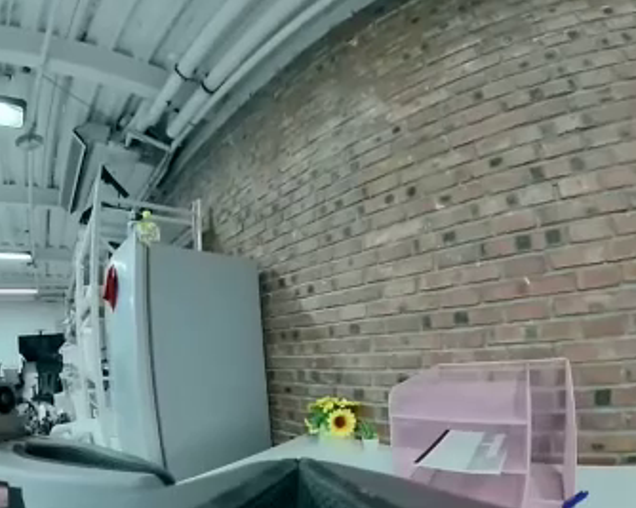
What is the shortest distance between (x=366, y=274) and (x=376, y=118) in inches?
22.45

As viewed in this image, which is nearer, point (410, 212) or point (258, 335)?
point (410, 212)

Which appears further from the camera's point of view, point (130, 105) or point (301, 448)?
point (130, 105)

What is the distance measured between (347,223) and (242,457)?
0.975 meters

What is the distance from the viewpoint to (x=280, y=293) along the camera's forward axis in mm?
1213

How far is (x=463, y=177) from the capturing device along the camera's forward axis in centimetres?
81.1

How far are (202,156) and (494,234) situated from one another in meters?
1.809

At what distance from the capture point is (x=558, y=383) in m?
0.544

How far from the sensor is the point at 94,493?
0.076 metres

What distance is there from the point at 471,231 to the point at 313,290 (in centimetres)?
59.4

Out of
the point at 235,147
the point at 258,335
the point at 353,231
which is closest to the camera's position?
the point at 353,231

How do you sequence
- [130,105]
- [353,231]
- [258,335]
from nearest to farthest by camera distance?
[353,231] → [258,335] → [130,105]

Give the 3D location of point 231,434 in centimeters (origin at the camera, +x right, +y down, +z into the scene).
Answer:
(-32.1, 66.1, 89.5)

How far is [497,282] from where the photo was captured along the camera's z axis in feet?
2.309

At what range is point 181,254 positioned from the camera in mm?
969

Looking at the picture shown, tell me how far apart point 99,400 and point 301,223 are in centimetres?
119.1

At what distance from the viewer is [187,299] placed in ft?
3.068

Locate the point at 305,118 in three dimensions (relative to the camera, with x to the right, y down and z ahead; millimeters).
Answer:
(-50, -606, 1277)

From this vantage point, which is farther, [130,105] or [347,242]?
[130,105]

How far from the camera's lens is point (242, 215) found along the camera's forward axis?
1.473m

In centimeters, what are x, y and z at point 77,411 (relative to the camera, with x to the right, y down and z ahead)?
(-185.3, 111.8, 154.8)

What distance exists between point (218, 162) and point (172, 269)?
1025 millimetres

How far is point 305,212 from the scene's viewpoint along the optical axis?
1.192m
